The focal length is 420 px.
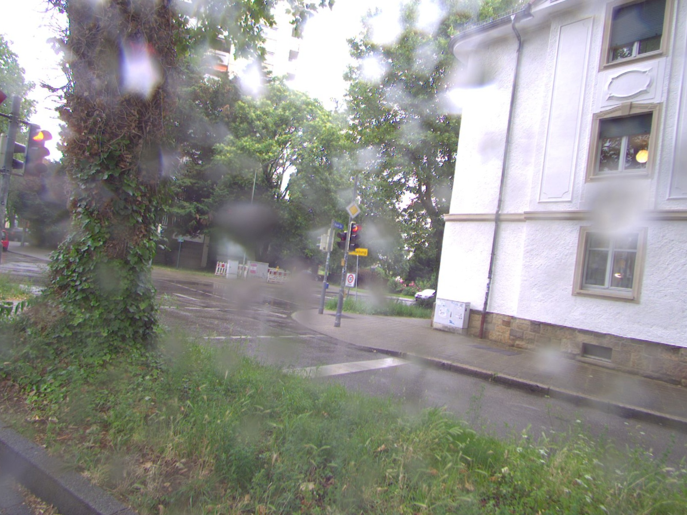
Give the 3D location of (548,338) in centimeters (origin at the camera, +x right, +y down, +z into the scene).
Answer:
(567, 218, 1168)

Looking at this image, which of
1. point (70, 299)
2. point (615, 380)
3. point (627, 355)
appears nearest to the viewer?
point (70, 299)

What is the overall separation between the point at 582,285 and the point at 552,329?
1.38 metres

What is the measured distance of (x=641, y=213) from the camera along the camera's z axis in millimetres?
10451

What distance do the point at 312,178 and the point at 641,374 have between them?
28.7 m

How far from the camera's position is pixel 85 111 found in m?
4.12

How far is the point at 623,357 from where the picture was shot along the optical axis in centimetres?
1034

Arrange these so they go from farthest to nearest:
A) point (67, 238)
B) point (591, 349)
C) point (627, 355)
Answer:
point (67, 238) > point (591, 349) > point (627, 355)

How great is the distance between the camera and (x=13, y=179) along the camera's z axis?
687cm

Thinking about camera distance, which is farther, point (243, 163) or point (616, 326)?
point (243, 163)

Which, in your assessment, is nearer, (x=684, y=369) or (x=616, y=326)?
(x=684, y=369)

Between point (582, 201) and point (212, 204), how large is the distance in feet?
87.2

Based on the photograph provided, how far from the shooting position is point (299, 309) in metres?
18.2

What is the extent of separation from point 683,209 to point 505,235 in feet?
14.7

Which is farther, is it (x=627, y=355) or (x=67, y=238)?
(x=67, y=238)

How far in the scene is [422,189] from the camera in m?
24.9

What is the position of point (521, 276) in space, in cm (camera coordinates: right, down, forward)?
(528, 55, 1258)

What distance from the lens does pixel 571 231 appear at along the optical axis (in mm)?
11659

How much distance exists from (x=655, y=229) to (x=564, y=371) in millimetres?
4123

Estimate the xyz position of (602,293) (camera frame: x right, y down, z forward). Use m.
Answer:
(6.65, 0.90, 10.87)

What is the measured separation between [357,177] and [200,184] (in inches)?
898

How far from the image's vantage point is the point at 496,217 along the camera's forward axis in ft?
44.5

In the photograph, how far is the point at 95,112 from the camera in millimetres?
4129
